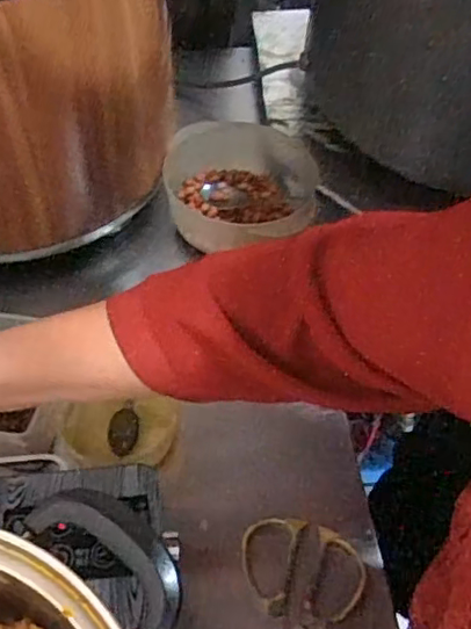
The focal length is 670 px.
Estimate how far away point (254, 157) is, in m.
0.668
